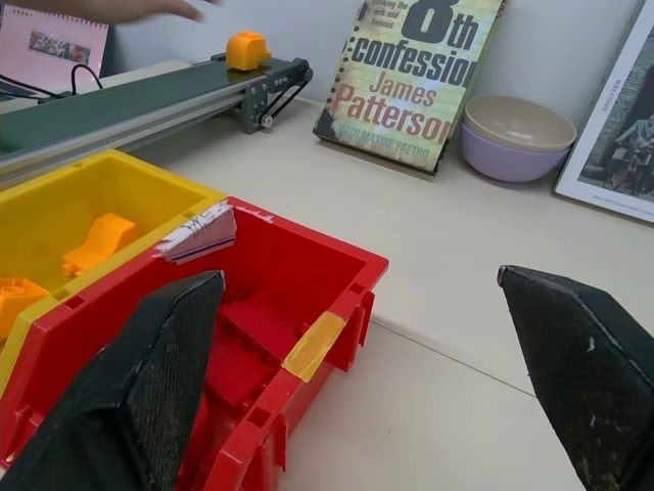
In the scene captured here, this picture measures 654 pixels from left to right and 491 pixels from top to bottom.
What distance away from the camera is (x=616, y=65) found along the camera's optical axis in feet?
1.46

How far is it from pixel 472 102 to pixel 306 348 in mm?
469

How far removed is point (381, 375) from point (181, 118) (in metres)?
0.34

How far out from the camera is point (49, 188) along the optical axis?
269 mm

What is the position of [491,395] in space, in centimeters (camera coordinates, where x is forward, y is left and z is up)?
(26.8, -11.3, -10.1)

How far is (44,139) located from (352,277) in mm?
289

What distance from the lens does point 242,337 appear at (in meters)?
0.25

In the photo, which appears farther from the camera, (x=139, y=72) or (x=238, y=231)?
(x=139, y=72)

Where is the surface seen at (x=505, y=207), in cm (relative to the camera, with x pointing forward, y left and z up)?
(47.4, -21.7, 4.5)

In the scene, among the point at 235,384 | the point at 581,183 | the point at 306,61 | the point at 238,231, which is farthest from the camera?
the point at 306,61

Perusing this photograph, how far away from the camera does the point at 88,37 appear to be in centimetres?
85.0

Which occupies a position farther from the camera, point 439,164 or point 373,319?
point 439,164

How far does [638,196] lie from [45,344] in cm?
58.4

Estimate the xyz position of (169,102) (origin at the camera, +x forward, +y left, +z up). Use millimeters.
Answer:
(427, 163, 153)

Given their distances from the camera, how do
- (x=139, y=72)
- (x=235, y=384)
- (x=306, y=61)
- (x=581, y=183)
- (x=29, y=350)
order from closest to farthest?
(x=29, y=350)
(x=235, y=384)
(x=581, y=183)
(x=306, y=61)
(x=139, y=72)

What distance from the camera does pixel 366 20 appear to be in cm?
51.5

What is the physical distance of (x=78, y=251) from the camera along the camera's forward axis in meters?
0.30

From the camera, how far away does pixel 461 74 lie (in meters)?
0.47

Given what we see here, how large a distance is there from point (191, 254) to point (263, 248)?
0.160 feet

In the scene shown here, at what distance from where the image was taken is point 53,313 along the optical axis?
0.586 feet

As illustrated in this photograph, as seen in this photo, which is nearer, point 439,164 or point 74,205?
point 74,205

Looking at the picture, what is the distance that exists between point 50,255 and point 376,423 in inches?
9.94

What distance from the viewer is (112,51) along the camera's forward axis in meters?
0.87
